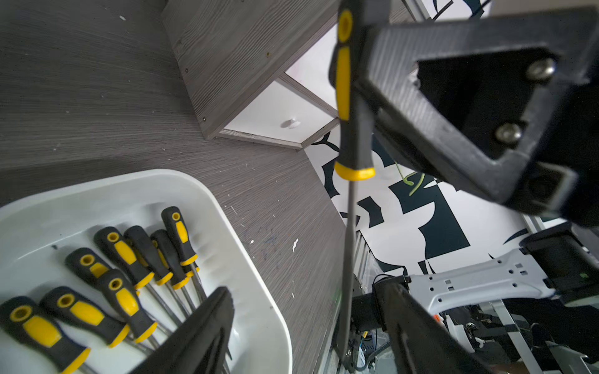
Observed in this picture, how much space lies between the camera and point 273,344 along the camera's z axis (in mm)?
239

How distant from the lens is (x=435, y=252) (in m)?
0.66

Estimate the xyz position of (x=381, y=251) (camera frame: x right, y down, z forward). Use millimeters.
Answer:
(263, 228, 717)

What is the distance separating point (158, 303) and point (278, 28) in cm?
33.3

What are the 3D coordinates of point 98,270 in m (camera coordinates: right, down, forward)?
(-0.174, 0.071, 0.176)

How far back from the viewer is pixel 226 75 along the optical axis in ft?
1.08

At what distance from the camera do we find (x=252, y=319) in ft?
0.81

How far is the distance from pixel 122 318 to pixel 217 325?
0.17m

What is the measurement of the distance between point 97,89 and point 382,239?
74.6 cm

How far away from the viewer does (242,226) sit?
0.34m

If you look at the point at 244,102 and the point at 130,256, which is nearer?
the point at 130,256

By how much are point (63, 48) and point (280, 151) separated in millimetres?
391

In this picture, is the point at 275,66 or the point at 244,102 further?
the point at 244,102

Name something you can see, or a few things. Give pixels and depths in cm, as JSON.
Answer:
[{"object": "file", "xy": [343, 97], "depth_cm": 6.8}]

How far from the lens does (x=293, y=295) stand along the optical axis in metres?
0.37

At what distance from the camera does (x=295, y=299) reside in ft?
1.20

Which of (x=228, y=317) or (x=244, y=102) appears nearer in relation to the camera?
(x=228, y=317)

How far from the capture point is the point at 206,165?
0.33 metres
